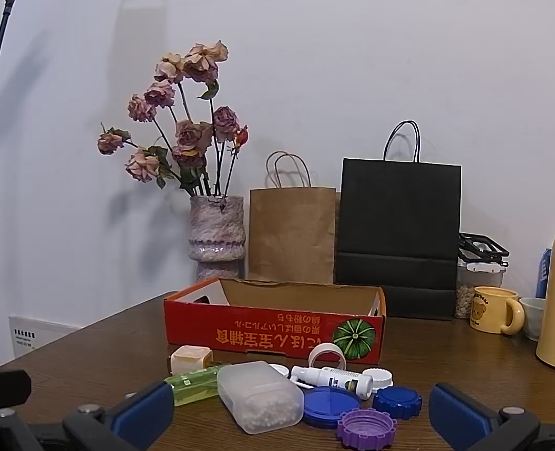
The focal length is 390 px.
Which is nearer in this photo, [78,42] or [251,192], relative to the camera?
[251,192]

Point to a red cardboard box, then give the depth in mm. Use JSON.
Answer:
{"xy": [273, 329], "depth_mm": 532}

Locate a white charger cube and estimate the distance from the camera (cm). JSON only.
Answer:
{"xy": [190, 358], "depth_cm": 44.0}

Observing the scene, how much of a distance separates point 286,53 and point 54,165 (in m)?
0.79

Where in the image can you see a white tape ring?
[327, 355]

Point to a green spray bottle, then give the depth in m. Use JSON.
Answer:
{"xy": [192, 385], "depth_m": 0.377}

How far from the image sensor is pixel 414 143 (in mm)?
871

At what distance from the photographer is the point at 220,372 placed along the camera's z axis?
1.276 feet

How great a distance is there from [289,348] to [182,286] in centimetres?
56.2

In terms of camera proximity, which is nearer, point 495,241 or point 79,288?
point 495,241

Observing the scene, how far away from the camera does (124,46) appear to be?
1050mm

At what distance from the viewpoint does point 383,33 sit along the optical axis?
2.875 feet

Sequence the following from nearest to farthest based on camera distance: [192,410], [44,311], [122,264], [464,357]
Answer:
[192,410], [464,357], [122,264], [44,311]

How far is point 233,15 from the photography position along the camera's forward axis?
967mm

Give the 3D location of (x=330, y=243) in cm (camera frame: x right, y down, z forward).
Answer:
(11.7, 3.9, 85.4)

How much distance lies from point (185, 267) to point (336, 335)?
0.60m

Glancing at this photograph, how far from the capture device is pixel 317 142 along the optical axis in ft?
3.03

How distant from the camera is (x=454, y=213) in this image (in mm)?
742

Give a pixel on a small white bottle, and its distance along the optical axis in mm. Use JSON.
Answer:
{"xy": [336, 379], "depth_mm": 407}

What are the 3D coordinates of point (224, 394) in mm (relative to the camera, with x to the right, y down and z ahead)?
(-55, 166, 361)

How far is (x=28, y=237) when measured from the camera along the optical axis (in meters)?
1.16

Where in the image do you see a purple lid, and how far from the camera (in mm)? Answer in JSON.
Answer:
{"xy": [366, 430], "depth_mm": 296}

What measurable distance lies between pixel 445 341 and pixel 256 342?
0.33m
